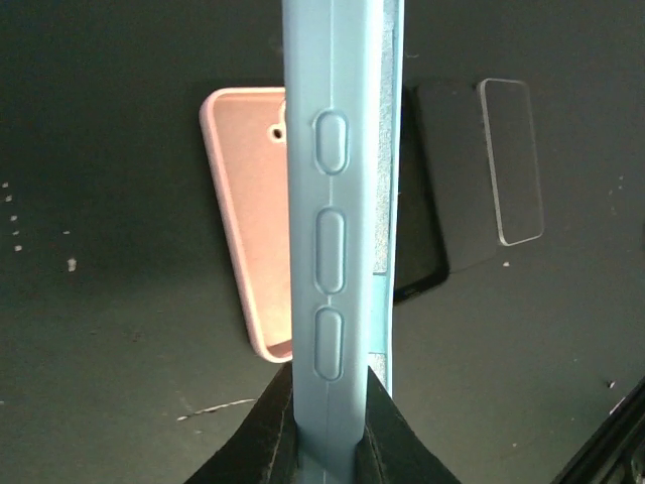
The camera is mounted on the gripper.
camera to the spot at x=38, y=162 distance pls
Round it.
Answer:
17 centimeters
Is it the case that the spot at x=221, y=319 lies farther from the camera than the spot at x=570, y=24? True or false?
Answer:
false
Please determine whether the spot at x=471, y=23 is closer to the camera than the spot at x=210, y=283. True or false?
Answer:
false
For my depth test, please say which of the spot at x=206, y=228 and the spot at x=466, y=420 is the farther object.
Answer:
the spot at x=466, y=420
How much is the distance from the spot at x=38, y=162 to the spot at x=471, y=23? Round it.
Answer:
34 centimeters
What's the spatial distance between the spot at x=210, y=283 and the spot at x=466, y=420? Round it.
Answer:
24 centimeters
